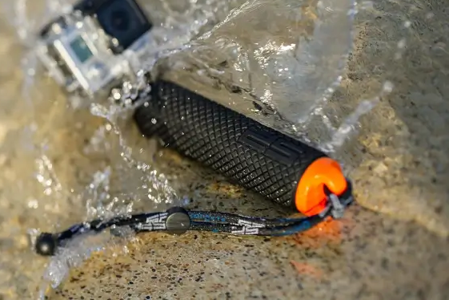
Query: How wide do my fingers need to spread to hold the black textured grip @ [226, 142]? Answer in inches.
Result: About 1.4 inches across.
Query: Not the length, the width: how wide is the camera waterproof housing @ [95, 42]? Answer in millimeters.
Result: Probably around 73 millimeters.
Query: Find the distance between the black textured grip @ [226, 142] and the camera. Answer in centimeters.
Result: 50.4 centimeters from the camera.
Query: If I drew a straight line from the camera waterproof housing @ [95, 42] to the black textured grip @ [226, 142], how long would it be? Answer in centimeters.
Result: It comes to 10.8 centimeters.
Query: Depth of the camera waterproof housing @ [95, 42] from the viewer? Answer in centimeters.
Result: That's 53.8 centimeters.
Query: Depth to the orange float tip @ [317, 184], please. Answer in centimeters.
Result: About 46.2 centimeters from the camera.
